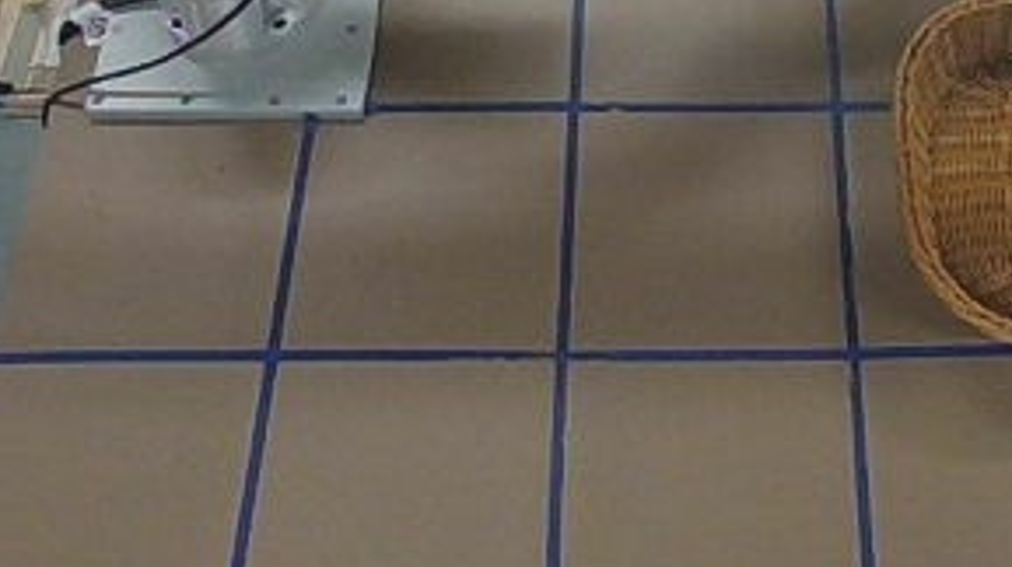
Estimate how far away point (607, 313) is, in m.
1.082
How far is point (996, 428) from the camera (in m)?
1.029
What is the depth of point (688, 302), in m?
1.085
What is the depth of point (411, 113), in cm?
118.3
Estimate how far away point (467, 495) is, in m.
1.007
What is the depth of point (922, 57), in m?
1.134
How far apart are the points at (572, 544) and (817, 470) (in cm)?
19.8
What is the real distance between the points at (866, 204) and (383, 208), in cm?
42.3
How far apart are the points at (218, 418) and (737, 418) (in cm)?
41.5
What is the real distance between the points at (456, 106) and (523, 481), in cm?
35.7
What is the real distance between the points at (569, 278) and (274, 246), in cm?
25.7
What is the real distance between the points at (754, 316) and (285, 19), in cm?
50.9
